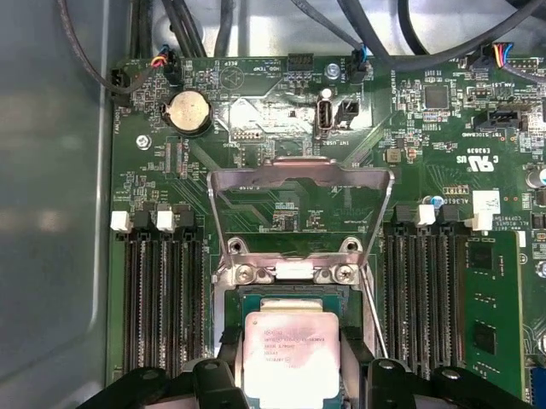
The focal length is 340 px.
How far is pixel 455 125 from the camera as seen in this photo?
0.166 metres

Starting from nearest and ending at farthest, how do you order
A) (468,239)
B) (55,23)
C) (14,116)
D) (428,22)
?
(14,116)
(55,23)
(468,239)
(428,22)

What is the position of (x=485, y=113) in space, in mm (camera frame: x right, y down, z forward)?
(102, -45, 158)

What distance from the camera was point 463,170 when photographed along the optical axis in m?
0.165

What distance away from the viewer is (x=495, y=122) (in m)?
0.157

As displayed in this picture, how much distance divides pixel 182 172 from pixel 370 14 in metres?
0.134

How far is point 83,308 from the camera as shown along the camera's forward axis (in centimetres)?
14.8

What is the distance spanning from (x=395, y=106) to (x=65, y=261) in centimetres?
16.5

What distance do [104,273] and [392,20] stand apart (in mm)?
199

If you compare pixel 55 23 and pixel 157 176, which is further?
pixel 157 176

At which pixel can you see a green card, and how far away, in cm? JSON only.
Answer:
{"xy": [490, 316], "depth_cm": 13.8}

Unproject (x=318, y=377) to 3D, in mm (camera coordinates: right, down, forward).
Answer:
(21, 76, 152)

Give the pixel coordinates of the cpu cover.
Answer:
(299, 175)

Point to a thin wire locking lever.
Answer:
(373,316)

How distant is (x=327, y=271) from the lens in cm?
15.7

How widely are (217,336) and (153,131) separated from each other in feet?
0.344

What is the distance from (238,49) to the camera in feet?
0.613

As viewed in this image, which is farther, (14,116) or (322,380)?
(322,380)

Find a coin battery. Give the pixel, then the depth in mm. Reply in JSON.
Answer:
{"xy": [188, 112], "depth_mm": 163}

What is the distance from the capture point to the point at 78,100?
0.472 ft

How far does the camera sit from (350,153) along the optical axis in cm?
16.6
